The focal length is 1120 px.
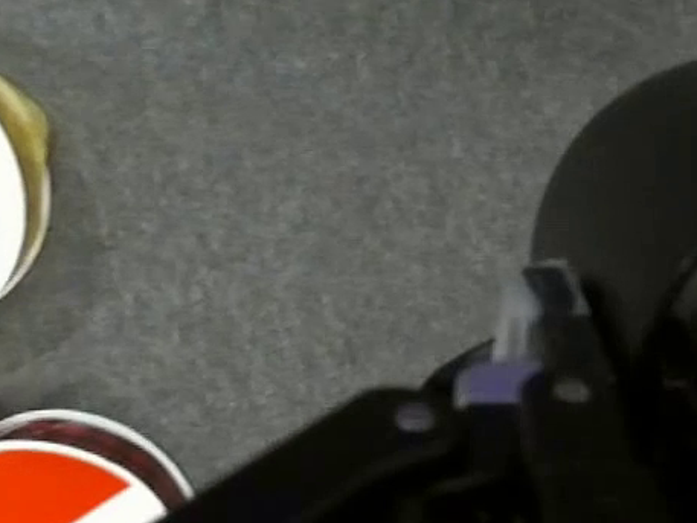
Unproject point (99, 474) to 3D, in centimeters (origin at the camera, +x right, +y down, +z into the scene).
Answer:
(-8.3, 7.1, 38.1)

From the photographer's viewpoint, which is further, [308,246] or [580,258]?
[308,246]

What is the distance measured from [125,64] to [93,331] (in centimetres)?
9.3

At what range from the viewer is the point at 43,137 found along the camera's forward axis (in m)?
0.372

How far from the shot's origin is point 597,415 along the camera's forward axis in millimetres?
121

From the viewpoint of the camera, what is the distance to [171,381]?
0.393 m

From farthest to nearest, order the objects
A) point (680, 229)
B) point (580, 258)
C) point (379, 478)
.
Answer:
point (580, 258) → point (680, 229) → point (379, 478)

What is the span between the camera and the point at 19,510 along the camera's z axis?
0.387 m

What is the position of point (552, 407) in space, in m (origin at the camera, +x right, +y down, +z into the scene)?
(0.023, 0.016, 0.123)

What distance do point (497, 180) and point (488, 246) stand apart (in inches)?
0.88

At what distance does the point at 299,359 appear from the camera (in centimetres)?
38.6

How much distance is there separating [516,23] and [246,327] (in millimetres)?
136

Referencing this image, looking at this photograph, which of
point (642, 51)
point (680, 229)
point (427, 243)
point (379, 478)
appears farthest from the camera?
point (427, 243)

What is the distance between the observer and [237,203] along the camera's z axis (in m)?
0.374

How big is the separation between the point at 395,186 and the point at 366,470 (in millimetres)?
260

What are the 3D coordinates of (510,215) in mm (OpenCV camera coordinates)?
(53, -15, 365)

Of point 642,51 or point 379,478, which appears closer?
point 379,478

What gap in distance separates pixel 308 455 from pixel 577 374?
3.6 centimetres

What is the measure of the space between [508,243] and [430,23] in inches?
3.00

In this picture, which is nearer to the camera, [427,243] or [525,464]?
[525,464]

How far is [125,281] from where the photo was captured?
38.5 cm

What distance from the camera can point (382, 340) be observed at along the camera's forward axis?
0.381 meters

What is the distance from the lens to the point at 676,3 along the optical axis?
342 mm
